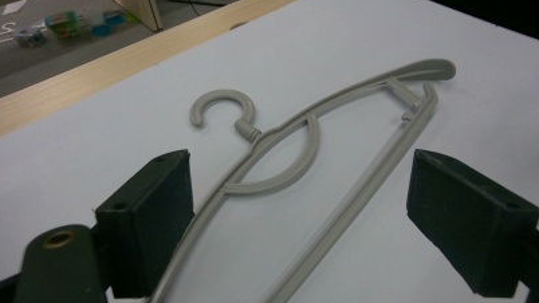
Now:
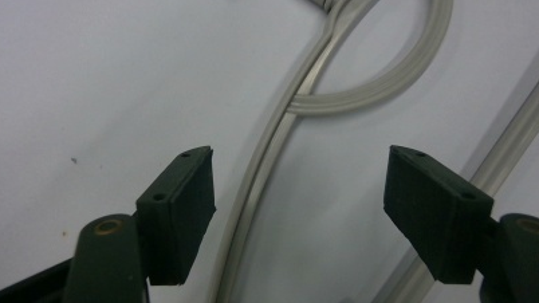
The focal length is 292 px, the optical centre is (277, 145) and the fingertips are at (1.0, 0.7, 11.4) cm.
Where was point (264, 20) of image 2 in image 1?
[218, 145]
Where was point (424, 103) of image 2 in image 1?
[301, 193]
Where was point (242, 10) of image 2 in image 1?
[207, 139]
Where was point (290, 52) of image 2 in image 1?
[228, 161]
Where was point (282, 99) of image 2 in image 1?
[218, 183]
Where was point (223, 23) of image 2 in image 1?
[196, 145]
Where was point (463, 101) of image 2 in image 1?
[323, 193]
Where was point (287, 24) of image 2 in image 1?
[229, 147]
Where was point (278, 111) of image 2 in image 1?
[215, 190]
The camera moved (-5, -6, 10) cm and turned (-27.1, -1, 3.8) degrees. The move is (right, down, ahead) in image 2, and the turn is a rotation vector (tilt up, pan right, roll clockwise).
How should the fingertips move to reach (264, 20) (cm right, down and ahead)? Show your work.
In image 1: (218, 145)
Lens distortion: small
With the camera's turn undone = (218, 145) rotated by (27.1, 1, -3.8) degrees = (212, 1)
Parallax in x = 212 − 264 = -52 px
Pixels from centre = 212 − 277 = -65 px
Depth = (focal length × move right − pixels from centre × move ahead) / parallax = (292 × (-5) − (-65) × 10) / (-52) = (-1460 − (-650)) / (-52) = -810 / (-52) = 15.6 cm
Right of the camera = (x − centre x) × depth / focal length = (264 − 277) × 15.6 / 292 = -0.7 cm
Down from the camera = (y − centre y) × depth / focal length = (20 − 145) × 15.6 / 292 = -6.7 cm
From the fingertips = (right, down, depth) − fingertips = (-0.7, -6.7, 15.6) − (1.0, 0.7, 11.4) = (-1.7, -7.4, 4.2) cm
Would closing now pinch that exact spot? no
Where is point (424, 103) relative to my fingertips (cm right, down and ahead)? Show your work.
In image 1: (301, 193)
Lens distortion: small
With the camera's turn undone = (301, 193) rotated by (27.1, 1, -3.8) degrees = (306, 50)
Parallax in x = 306 − 424 = -118 px
Pixels from centre = 306 − 277 = 29 px
Depth = (focal length × move right − pixels from centre × move ahead) / parallax = (292 × (-5) − 29 × 10) / (-118) = (-1460 − 290) / (-118) = -1750 / (-118) = 14.8 cm
Right of the camera = (x − centre x) × depth / focal length = (424 − 277) × 14.8 / 292 = 7.5 cm
Down from the camera = (y − centre y) × depth / focal length = (103 − 145) × 14.8 / 292 = -2.1 cm
From the fingertips = (right, down, depth) − fingertips = (7.5, -2.1, 14.8) − (1.0, 0.7, 11.4) = (6.5, -2.8, 3.4) cm
Would closing now pinch that exact spot? no
